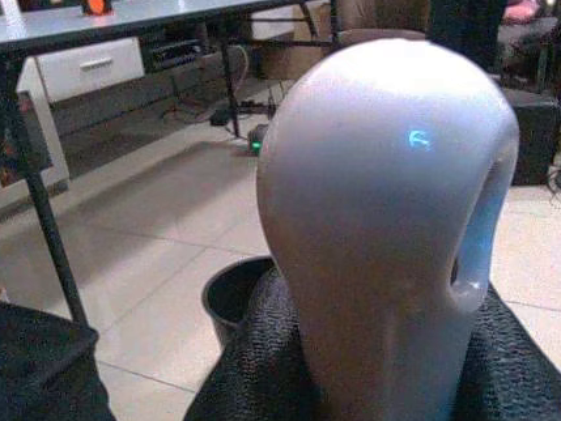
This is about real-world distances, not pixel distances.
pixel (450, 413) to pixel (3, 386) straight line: 82.9cm
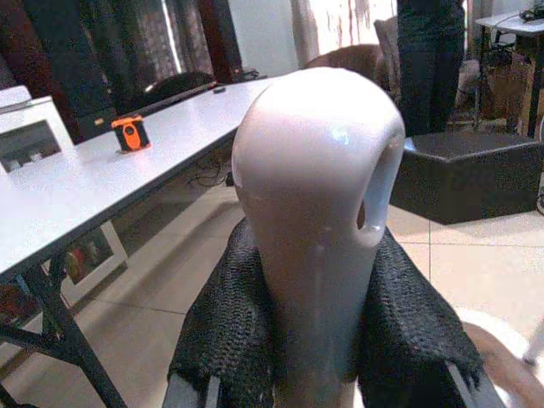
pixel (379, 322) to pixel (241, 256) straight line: 2.9cm
